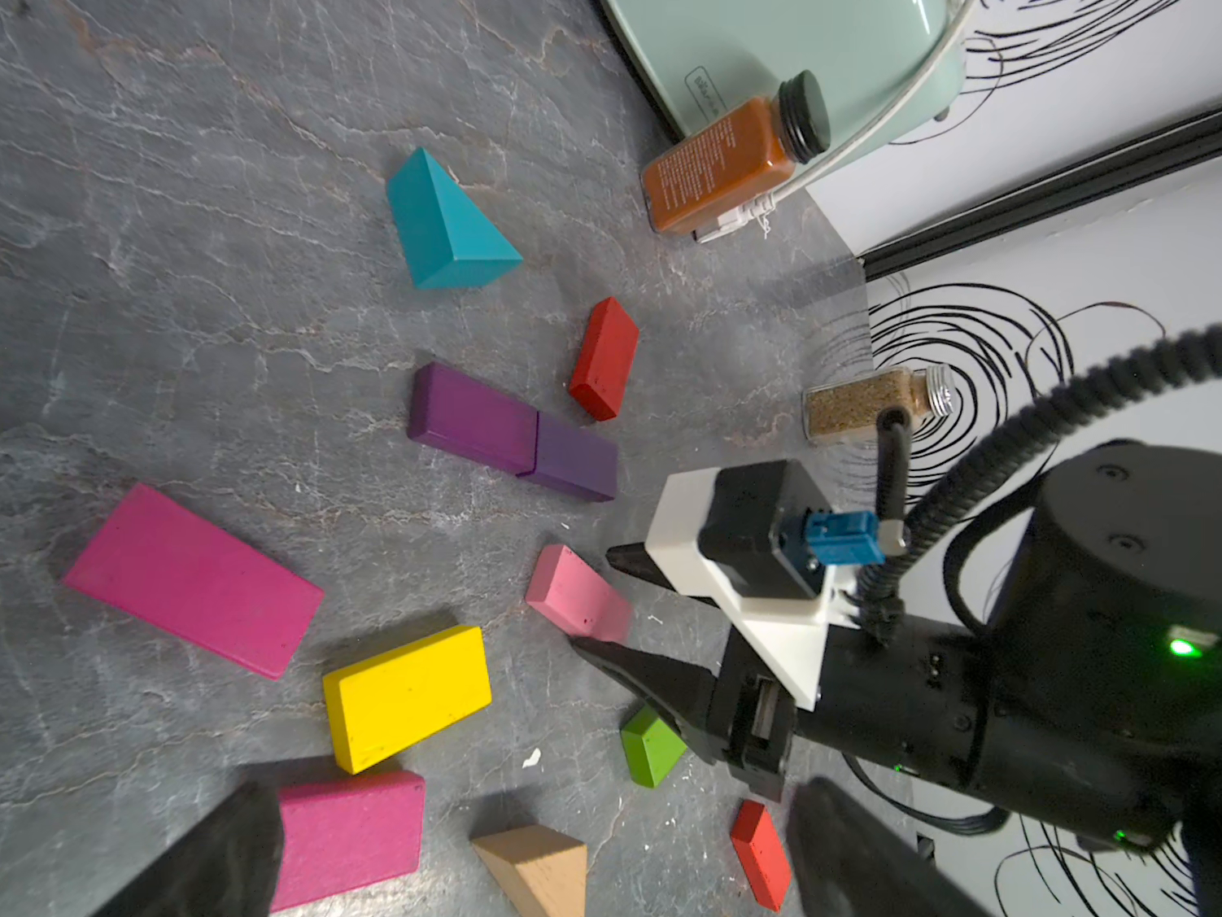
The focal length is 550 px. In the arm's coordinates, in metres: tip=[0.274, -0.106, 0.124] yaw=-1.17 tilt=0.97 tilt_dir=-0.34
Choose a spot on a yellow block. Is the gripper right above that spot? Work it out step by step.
Yellow block: at (420, 686)
Where the gripper would land: (276, 710)
Error right in the image ≈ 0.045 m
Error up in the image ≈ 0.005 m
Image right, in the arm's axes = (cos(yaw), sin(yaw)) = (cos(-1.17), sin(-1.17)) = (0.390, -0.921)
Image up, in the arm's axes = (-sin(yaw), cos(yaw)) = (0.921, 0.390)
Move = error right * image right + error up * image up = 0.045 * (0.390, -0.921) + 0.005 * (0.921, 0.390) = (0.022, -0.039) m
Target = tip + move = (0.274, -0.106) + (0.022, -0.039) = (0.296, -0.145) m
Distance to move = sqrt(0.022^2 + (-0.039)^2) = 0.045 m
Lined up (within 0.02 m)? 0.045 >= 0.02, so no
